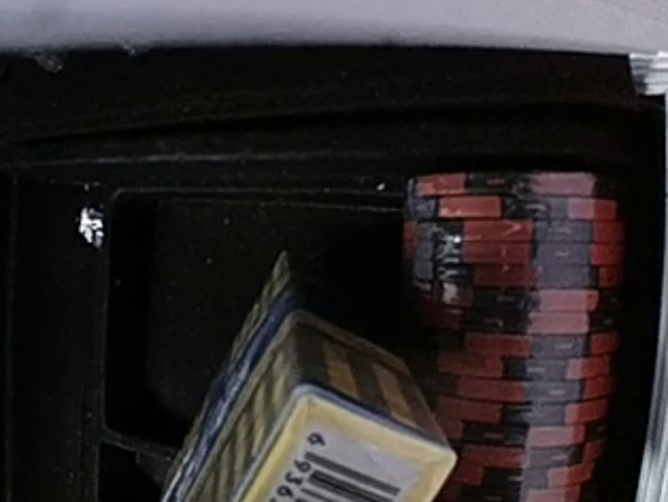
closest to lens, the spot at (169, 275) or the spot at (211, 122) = The spot at (211, 122)
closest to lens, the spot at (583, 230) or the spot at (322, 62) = The spot at (583, 230)
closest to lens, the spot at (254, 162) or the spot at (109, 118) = The spot at (254, 162)
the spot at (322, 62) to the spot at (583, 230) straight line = 5 centimeters
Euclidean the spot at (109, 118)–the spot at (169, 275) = 5 centimeters
